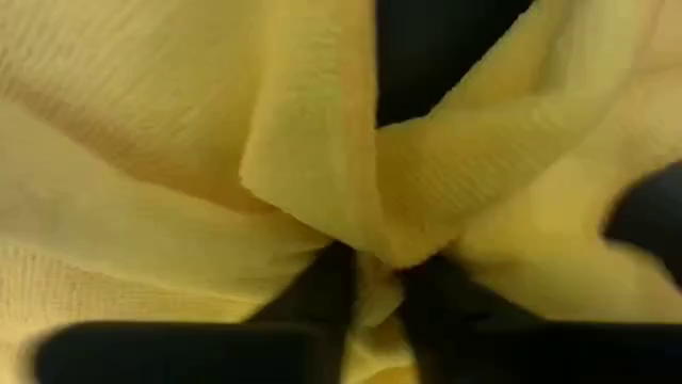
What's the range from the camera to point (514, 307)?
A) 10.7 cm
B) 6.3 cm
B

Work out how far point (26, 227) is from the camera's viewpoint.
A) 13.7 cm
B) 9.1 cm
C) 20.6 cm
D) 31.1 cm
B

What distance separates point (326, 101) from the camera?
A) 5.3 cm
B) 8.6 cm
B

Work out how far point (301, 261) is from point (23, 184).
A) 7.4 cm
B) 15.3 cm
A

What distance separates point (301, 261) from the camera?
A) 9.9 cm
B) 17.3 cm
A

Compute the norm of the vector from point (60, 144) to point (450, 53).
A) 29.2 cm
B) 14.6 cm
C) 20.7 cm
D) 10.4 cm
D

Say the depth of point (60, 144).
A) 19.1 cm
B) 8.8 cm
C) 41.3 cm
B

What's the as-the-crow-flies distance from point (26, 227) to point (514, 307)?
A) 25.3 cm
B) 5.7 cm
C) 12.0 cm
C

